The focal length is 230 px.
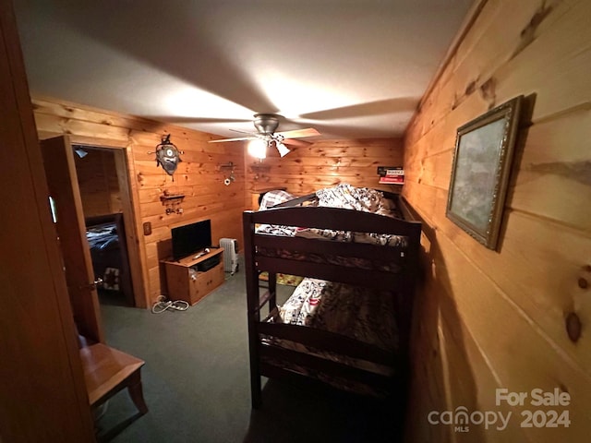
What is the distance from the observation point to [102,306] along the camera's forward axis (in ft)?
9.75

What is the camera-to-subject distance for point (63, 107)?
6.63 feet

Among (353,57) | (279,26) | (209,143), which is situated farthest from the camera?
(209,143)

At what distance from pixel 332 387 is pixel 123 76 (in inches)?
97.3

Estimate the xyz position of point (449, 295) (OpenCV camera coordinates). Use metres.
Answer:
(0.61, 0.30, 0.90)

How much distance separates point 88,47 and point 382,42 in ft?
4.66

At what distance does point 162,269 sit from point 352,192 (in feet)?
8.96

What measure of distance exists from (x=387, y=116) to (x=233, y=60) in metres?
1.73

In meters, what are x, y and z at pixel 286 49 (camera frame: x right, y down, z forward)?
(-0.04, -0.83, 1.08)

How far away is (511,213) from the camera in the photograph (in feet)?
1.72

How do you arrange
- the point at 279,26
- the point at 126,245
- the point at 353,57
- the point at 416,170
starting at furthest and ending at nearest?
the point at 126,245 > the point at 416,170 > the point at 353,57 > the point at 279,26

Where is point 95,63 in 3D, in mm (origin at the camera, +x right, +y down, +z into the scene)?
(-1130, -895, 1277)

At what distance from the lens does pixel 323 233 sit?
1.36 m

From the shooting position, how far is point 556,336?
1.25 ft

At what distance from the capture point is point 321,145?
4180mm

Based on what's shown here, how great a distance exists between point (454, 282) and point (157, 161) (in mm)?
3252

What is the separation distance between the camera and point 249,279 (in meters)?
1.59

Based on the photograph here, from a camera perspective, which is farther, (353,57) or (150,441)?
(150,441)

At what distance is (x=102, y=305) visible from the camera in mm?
2996

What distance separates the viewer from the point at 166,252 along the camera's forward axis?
312 centimetres

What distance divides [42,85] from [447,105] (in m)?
2.66

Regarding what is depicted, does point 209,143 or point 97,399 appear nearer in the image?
point 97,399

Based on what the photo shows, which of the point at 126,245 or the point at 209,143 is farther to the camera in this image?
the point at 209,143
